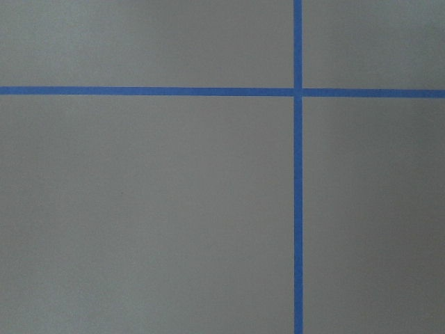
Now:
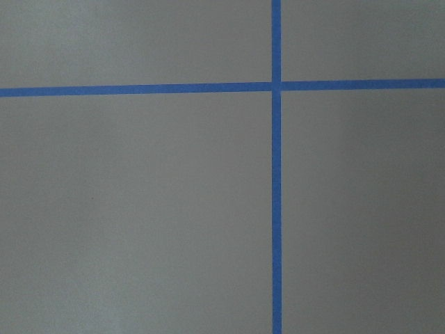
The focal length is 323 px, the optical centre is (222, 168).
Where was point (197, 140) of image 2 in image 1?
[225, 141]
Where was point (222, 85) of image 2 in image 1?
[248, 91]
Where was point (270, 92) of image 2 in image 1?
[292, 98]
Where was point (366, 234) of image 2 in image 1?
[381, 228]
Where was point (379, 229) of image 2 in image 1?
[393, 224]
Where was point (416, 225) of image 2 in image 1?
[424, 219]
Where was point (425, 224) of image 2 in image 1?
[432, 218]
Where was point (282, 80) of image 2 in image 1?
[303, 87]
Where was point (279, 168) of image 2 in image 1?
[301, 168]
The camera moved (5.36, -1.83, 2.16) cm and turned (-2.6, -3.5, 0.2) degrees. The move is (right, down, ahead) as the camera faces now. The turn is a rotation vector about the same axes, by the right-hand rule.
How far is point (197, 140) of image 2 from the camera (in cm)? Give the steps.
In image 1: (225, 141)
Lens distortion: small
With the camera's turn undone = (225, 141) rotated by (2.6, 3.5, -0.2) degrees = (245, 126)
Disparity in x = 245 − 197 = 48 px
Pixels from centre = 245 − 222 = 23 px
Depth = (focal length × move right − pixels from centre × move ahead) ÷ disparity = (323 × 5.36 − 23 × 2.16) ÷ 48 = (1731.28 − 49.68) ÷ 48 = 1681.6 ÷ 48 = 35.0 cm
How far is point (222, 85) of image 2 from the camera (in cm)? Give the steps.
In image 1: (248, 91)
Lens distortion: small
With the camera's turn undone = (248, 91) rotated by (2.6, 3.5, -0.2) degrees = (268, 75)
Disparity in x = 268 − 222 = 46 px
Pixels from centre = 268 − 222 = 46 px
Depth = (focal length × move right − pixels from centre × move ahead) ÷ disparity = (323 × 5.36 − 46 × 2.16) ÷ 46 = (1731.28 − 99.36) ÷ 46 = 1631.92 ÷ 46 = 35.5 cm
